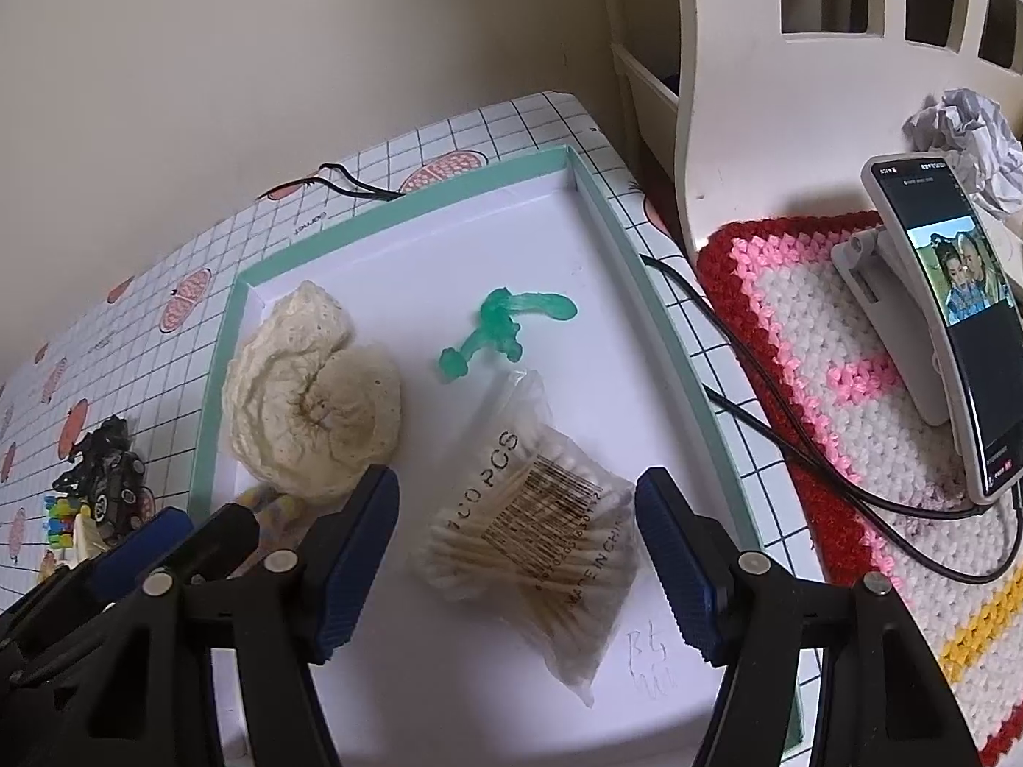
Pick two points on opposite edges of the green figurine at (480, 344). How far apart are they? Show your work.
Real size ≈ 5.8 cm
Edges: (442, 375), (546, 293)
Size in pixels = sqrt((546 - 442)^2 + (375 - 293)^2) = 132 px
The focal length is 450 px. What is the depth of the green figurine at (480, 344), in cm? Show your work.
Distance = focal length * real size / size in pixels = 450 * 5.8 / 132 = 19.8 cm
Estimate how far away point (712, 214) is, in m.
0.212
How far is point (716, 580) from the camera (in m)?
0.070
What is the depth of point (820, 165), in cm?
19.4
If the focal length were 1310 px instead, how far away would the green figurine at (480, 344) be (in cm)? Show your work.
Distance = focal length * real size / size in pixels = 1310 * 5.8 / 132 = 57.6 cm
